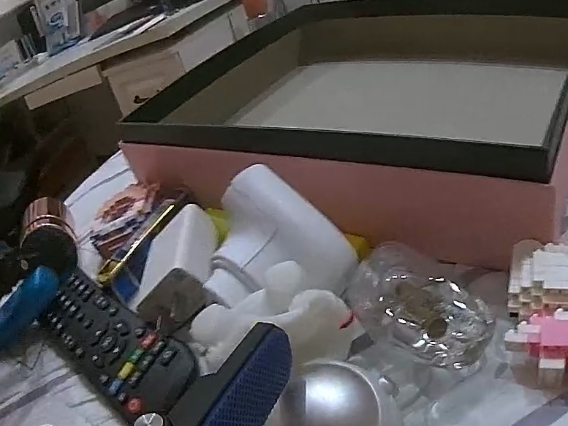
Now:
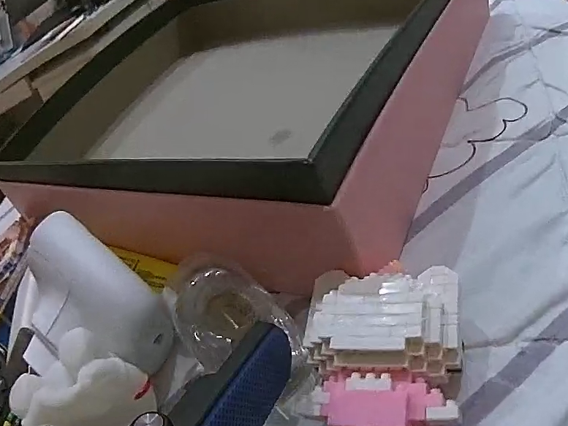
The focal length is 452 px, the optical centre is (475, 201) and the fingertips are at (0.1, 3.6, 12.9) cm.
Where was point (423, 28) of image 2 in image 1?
out of view
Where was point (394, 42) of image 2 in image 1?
out of view
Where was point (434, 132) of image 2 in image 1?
out of view
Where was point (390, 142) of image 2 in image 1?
[567, 150]
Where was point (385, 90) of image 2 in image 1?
[567, 108]
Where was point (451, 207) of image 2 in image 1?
out of view
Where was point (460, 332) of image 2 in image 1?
out of view
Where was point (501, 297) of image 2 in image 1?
out of view
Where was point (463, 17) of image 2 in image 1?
out of view
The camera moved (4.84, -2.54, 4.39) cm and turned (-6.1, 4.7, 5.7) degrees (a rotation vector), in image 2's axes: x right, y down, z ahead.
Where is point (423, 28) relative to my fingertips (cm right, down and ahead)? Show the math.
Same point in image 1: out of view, so can't triangulate
Depth by eye ~ 17.2 cm
Right of the camera ~ -2.1 cm
Down from the camera ~ -7.0 cm
Offset = (right, down, depth) - fingertips = (-2.1, -7.0, 17.2) - (0.1, 3.6, 12.9) = (-2.2, -10.6, 4.3) cm
If I closed now, would that point be between the fingertips? no
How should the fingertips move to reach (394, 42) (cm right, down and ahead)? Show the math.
Same point in image 1: out of view, so can't triangulate
Depth by eye ~ 14.8 cm
Right of the camera ~ -2.8 cm
Down from the camera ~ -5.5 cm
Offset = (right, down, depth) - fingertips = (-2.8, -5.5, 14.8) - (0.1, 3.6, 12.9) = (-2.9, -9.1, 1.9) cm
If I closed now, would that point be between the fingertips? no
